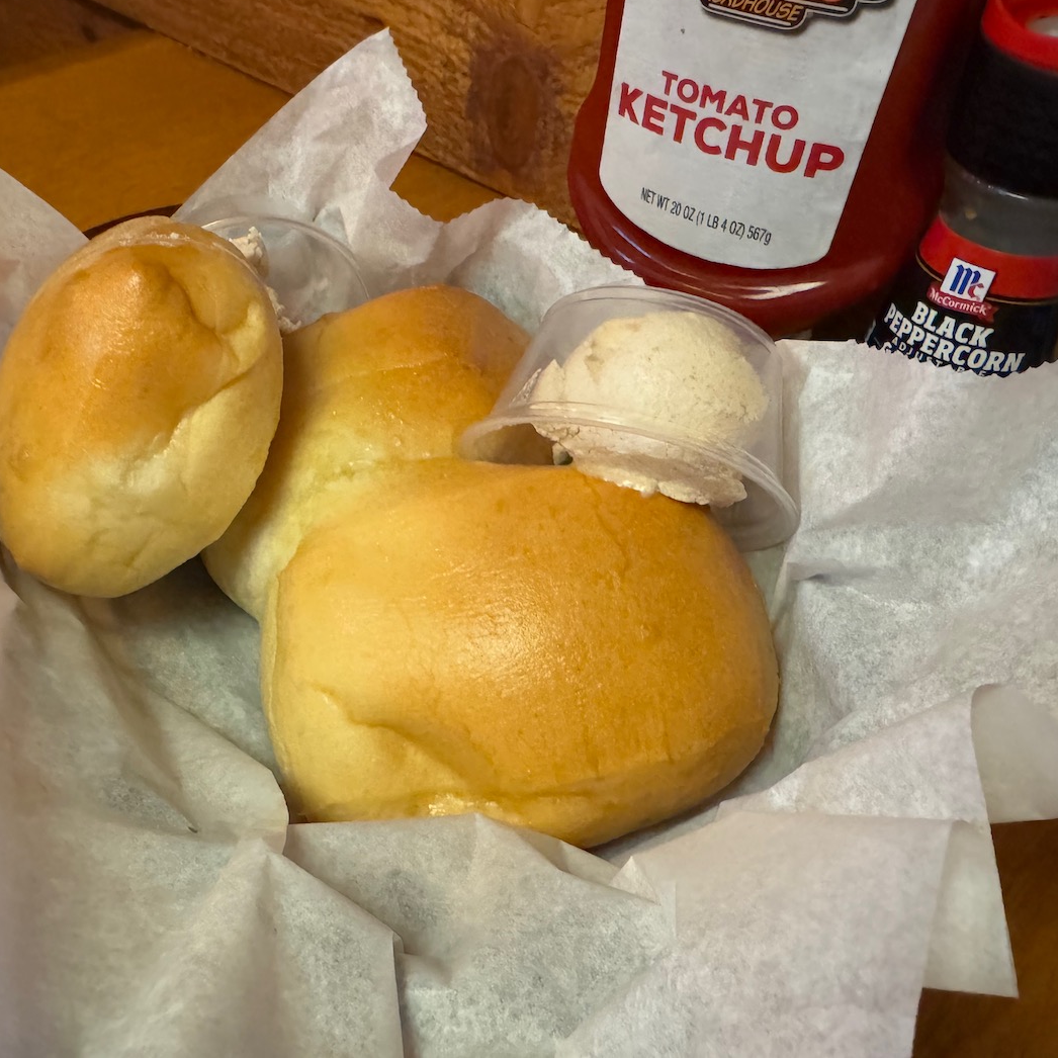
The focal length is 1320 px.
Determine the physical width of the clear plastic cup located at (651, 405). About 56 millimeters across.
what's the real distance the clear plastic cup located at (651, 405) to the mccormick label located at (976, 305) Approximately 75 millimeters.
